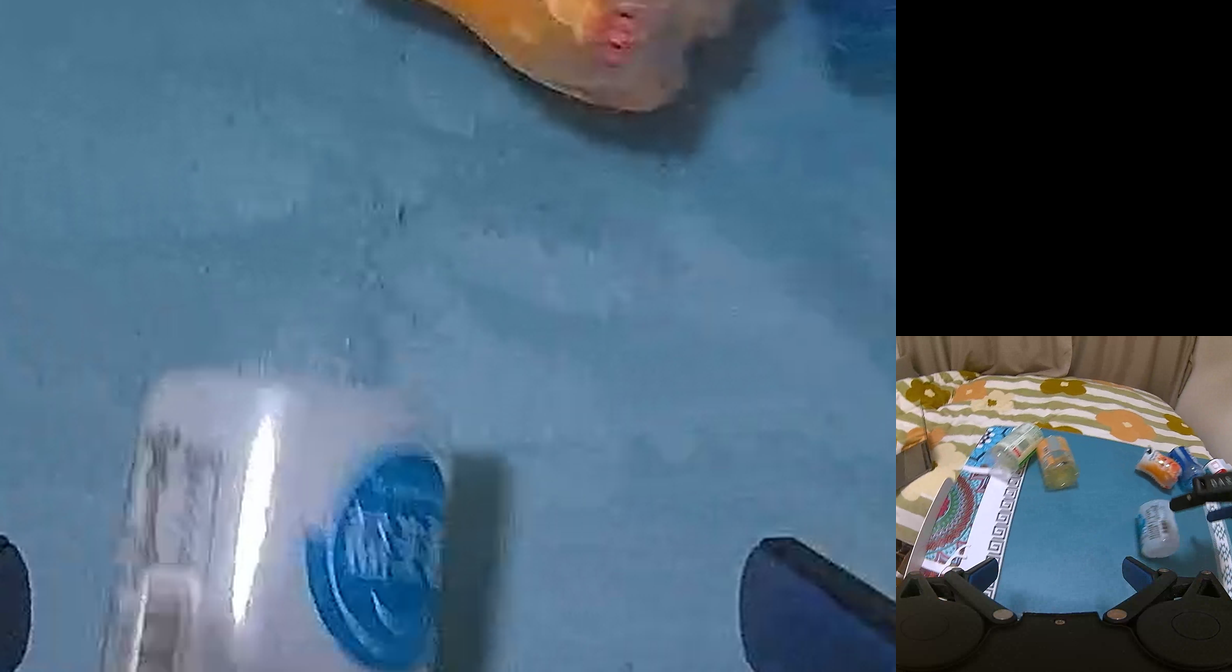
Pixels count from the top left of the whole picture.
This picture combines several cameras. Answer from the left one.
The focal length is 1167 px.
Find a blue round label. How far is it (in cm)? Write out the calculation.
Pixel: (382, 561)
Opposite edges: (368, 667), (377, 458)
Apparent size = sqrt((377 - 368)^2 + (667 - 458)^2) = 209 px
True size ≈ 3.5 cm
Depth = focal length * true size / apparent size = 1167 * 3.5 / 209 = 19.5 cm
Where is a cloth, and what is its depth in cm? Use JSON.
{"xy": [126, 250], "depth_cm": 28.2}
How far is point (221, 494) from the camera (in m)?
0.19
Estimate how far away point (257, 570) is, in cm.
18.2
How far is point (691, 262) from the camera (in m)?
0.24
